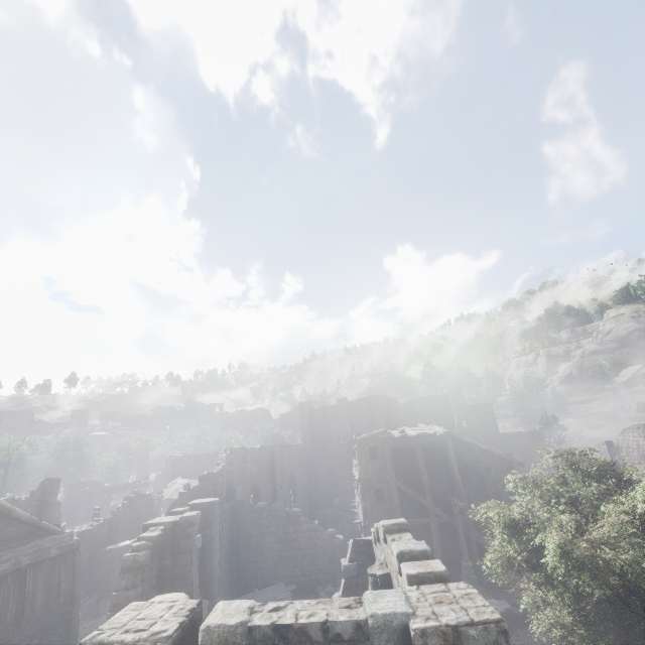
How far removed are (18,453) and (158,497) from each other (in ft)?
84.9

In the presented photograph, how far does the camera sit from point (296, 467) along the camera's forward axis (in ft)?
116

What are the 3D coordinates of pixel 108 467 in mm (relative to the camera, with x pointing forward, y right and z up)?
(50469, -33514, -22632)

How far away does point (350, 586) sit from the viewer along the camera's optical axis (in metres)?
13.0

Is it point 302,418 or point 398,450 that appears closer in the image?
point 398,450

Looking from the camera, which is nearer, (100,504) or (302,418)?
(302,418)

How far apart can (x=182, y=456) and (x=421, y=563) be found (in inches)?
1793

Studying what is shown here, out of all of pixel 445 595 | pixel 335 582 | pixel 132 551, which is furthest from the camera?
pixel 335 582

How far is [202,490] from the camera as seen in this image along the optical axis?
2112 cm

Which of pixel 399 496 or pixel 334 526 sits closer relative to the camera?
pixel 399 496

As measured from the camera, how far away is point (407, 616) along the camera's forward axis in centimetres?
467

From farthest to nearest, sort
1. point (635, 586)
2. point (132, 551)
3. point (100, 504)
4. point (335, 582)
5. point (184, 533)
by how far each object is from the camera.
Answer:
point (100, 504) > point (335, 582) > point (184, 533) > point (132, 551) > point (635, 586)

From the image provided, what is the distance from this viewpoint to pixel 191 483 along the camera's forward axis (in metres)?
39.1

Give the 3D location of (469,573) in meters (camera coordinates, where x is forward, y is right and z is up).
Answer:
(19.53, 8.88, -15.23)

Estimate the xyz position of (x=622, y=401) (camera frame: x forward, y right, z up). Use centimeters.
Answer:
(7231, 6723, -1774)

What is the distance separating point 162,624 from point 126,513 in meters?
26.7

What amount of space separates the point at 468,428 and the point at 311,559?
22.6m

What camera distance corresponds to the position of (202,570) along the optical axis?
16.8 metres

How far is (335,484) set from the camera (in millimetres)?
46438

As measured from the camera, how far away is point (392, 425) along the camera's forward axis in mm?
38219

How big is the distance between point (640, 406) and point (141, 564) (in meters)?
86.6

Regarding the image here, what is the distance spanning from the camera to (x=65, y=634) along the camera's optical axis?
13.5 metres

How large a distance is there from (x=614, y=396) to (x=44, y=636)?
103323 mm
